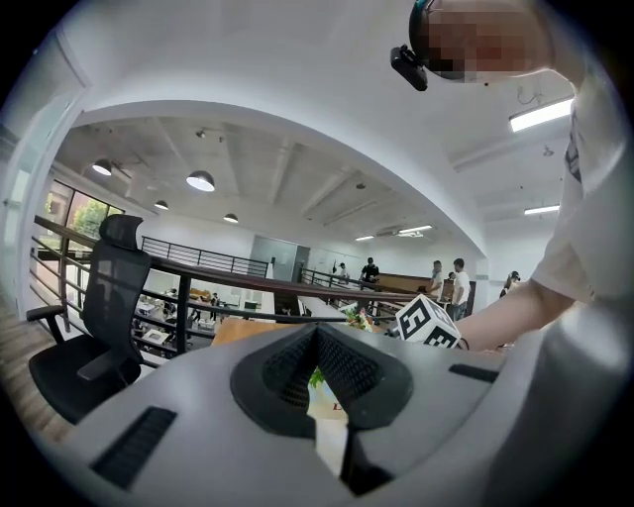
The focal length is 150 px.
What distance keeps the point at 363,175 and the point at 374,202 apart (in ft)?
3.963

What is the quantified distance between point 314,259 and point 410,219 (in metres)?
4.029

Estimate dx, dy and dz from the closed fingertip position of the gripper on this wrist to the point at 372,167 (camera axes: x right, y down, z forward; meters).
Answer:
(0.555, -0.857, 1.170)

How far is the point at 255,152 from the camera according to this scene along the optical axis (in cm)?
317.8

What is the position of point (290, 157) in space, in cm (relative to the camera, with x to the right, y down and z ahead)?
(-58.7, -231.4, 333.8)

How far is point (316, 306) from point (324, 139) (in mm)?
4504

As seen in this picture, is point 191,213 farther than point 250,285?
Yes

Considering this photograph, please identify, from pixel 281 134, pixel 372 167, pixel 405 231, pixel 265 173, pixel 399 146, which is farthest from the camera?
pixel 405 231

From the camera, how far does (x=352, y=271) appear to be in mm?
6154

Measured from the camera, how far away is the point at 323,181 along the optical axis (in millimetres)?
4137

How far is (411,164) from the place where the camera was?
147.8 centimetres

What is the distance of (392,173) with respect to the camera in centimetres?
129.4

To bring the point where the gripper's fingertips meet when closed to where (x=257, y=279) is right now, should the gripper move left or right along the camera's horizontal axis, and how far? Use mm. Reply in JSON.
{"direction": "left", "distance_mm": 354}

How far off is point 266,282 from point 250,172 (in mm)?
4436

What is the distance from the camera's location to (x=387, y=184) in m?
1.480

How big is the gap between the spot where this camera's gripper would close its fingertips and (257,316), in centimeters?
93.7

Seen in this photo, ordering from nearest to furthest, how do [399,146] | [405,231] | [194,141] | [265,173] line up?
1. [399,146]
2. [194,141]
3. [265,173]
4. [405,231]

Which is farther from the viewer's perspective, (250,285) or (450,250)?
(450,250)

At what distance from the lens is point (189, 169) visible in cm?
373.7

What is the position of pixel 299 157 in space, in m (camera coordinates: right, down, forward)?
(-0.361, -2.276, 3.297)

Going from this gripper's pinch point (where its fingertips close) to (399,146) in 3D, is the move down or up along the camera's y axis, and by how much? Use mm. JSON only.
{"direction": "up", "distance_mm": 1324}

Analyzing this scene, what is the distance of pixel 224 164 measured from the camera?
3.654 m

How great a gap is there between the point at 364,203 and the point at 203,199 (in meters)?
6.157

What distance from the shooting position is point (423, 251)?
487.2cm

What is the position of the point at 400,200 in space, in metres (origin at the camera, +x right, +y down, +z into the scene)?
(2.476, -1.459, 3.840)

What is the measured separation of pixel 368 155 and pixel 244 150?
3394 millimetres

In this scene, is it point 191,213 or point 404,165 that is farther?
point 191,213
